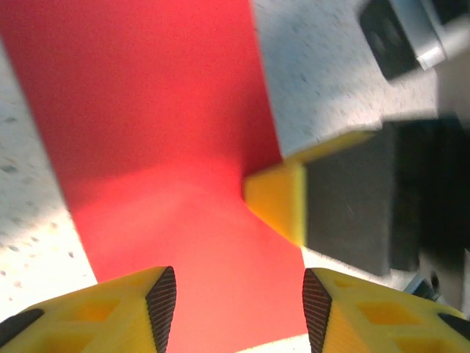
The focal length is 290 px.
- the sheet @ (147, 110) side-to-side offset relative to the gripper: 4.1 cm to the left.
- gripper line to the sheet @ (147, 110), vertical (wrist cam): 4.1 cm up.
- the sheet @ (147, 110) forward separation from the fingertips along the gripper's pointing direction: 5.7 cm.
